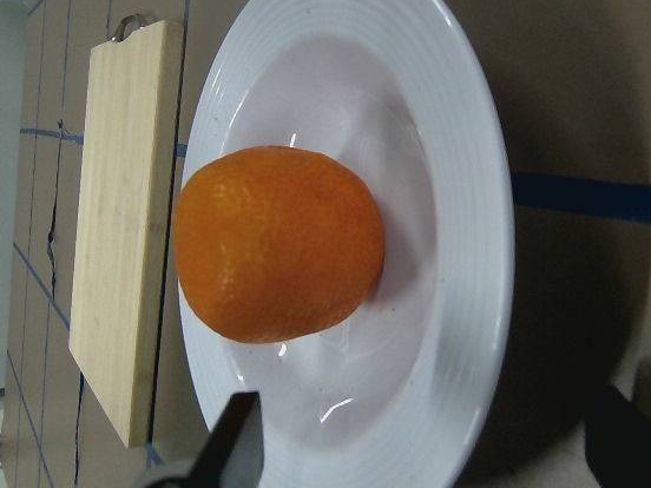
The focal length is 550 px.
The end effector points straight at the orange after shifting 0.04 m to the left and 0.05 m up.
